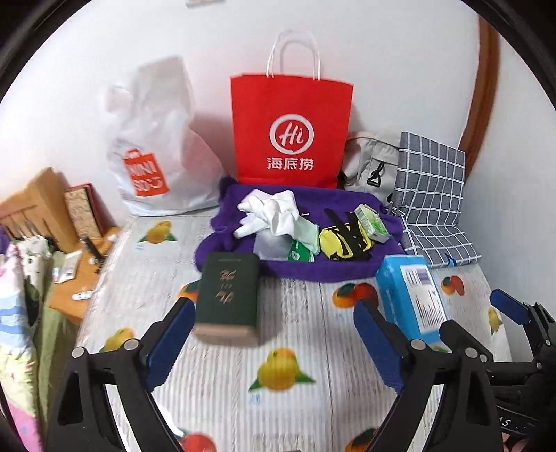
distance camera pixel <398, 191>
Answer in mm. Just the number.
395
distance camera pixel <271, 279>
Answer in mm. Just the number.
348
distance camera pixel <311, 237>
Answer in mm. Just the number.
384
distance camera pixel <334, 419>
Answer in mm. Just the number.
199
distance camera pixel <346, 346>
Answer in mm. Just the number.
273
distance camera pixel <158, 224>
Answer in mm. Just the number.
420
